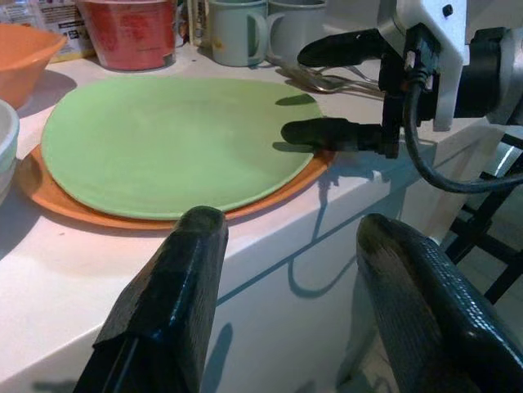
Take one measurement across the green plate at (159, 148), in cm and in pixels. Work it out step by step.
Actual size ≈ 20.0 cm
Edges: (42, 148), (311, 148)
Size in the image = 311 - 42 = 269 px
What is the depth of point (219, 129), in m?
0.302
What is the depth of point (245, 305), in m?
0.279
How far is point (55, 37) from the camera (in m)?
0.362
